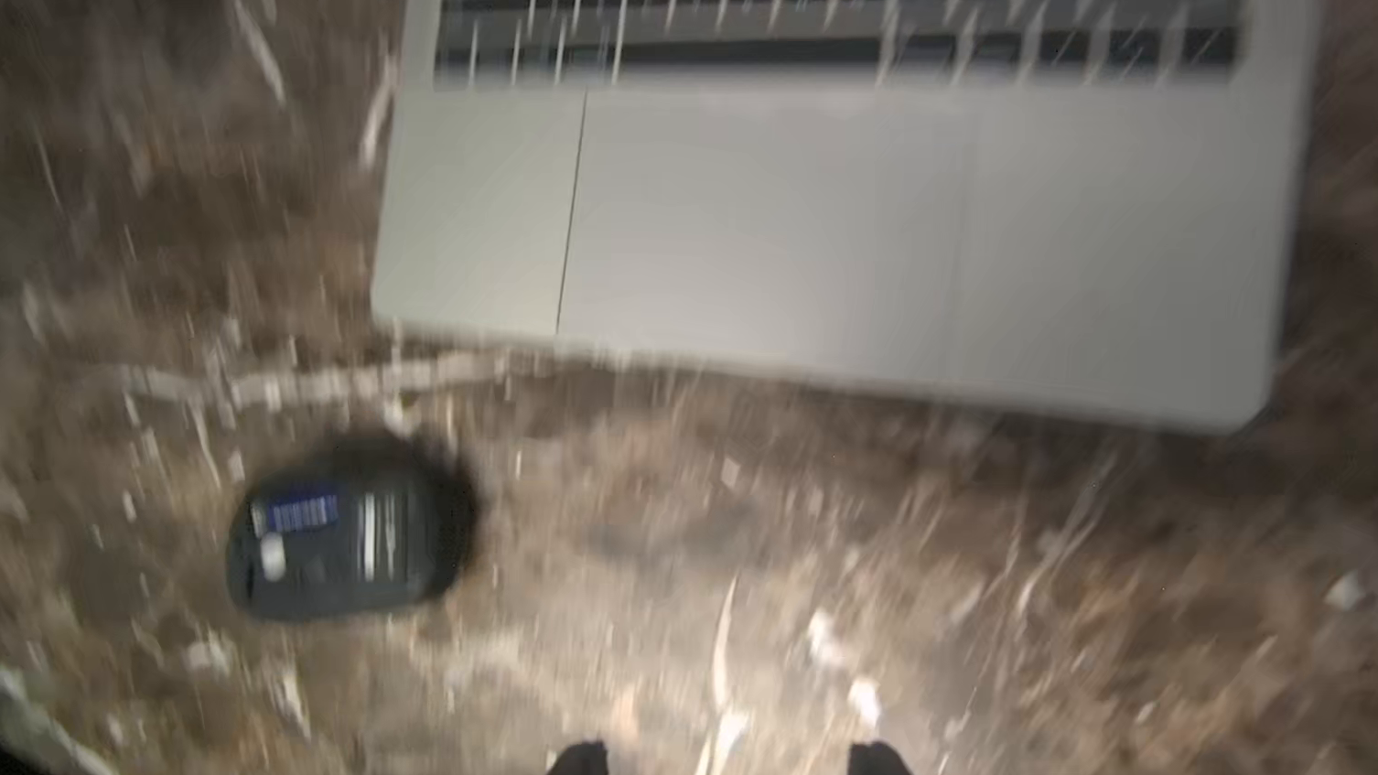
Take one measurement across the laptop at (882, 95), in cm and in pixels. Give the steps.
Real span ≈ 32.1 cm
Opposite edges: (403, 39), (1304, 145)
Span in pixels = sqrt((1304 - 403)^2 + (145 - 39)^2) = 907 px
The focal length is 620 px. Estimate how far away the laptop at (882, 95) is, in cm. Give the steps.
Distance from the camera = focal length * real span / span in pixels = 620 * 32.1 / 907 = 21.9 cm
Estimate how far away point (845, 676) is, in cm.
21.0
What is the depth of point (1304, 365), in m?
0.18
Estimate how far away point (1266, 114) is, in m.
0.18
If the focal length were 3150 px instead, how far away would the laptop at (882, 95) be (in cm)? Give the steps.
Distance from the camera = focal length * real span / span in pixels = 3150 * 32.1 / 907 = 111.5 cm
